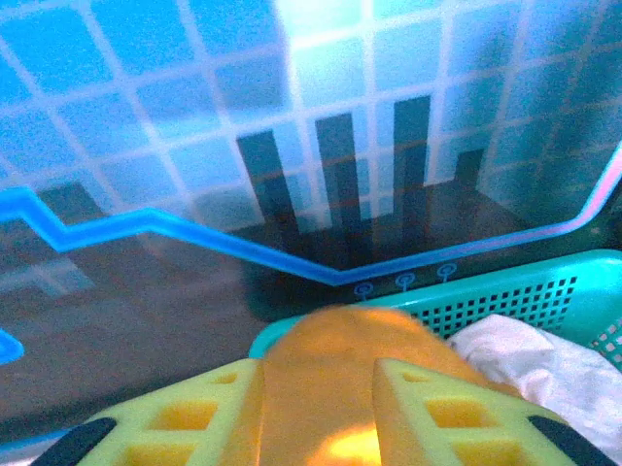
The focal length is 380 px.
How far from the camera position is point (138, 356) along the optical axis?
0.346 m

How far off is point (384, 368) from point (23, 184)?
212 mm

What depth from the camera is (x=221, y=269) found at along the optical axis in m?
0.276

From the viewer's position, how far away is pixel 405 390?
72mm

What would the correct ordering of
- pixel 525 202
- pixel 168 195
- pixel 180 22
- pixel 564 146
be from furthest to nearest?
pixel 525 202
pixel 564 146
pixel 168 195
pixel 180 22

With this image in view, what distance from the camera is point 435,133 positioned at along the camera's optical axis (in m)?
0.218

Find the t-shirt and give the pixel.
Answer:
[340, 335]

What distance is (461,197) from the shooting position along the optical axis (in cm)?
26.1

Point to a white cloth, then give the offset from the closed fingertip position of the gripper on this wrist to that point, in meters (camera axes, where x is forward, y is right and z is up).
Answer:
[525,354], offset (0.240, 0.186, -0.070)

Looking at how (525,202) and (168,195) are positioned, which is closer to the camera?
(168,195)

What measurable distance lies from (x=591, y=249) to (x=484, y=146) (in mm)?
192

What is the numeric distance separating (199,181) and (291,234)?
0.073m

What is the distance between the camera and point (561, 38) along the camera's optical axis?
0.186 meters

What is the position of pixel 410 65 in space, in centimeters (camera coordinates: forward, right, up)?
(18.5, 4.8, 8.4)

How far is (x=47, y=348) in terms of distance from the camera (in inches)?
12.22

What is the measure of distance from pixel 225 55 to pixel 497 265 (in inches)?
11.05

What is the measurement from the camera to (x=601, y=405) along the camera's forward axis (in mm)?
298

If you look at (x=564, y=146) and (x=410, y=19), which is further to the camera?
(x=564, y=146)

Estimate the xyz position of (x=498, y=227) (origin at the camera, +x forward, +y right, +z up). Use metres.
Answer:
(0.293, 0.144, 0.007)
